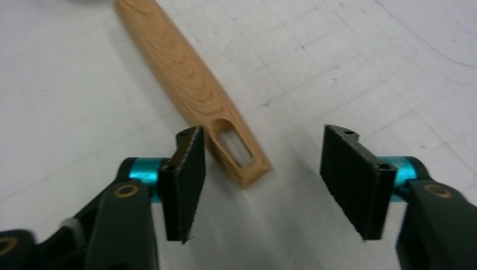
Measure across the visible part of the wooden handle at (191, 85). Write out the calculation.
Actual size ~ 2.1 cm
Edges: (172, 99), (210, 73)
Apparent size = sqrt((210 - 172)**2 + (99 - 73)**2) = 46 px
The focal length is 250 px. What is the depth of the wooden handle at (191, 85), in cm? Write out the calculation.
Depth = focal length * actual size / apparent size = 250 * 2.1 / 46 = 11.4 cm
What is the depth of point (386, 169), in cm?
6.2
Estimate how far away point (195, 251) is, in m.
0.098
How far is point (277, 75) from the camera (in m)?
0.126
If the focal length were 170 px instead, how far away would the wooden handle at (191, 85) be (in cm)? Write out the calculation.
Depth = focal length * actual size / apparent size = 170 * 2.1 / 46 = 7.8 cm
